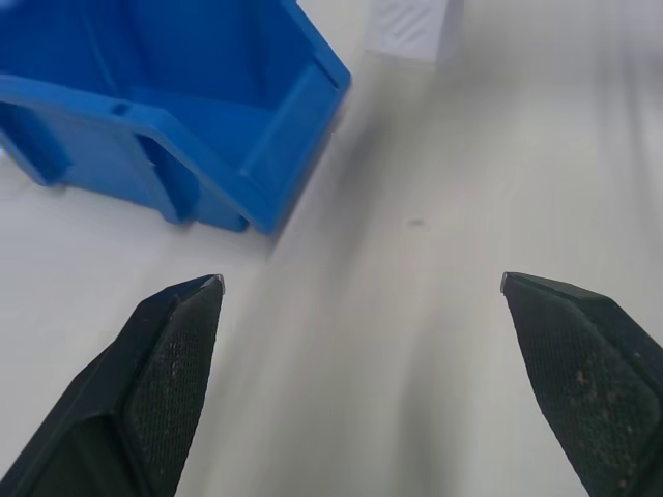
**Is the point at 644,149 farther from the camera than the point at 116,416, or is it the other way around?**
point at 644,149

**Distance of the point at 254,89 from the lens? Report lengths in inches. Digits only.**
10.1

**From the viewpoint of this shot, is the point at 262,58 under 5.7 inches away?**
No

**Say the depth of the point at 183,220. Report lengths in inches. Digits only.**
8.1

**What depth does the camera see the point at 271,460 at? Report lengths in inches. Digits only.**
6.2

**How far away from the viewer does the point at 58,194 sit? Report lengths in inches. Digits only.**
9.5

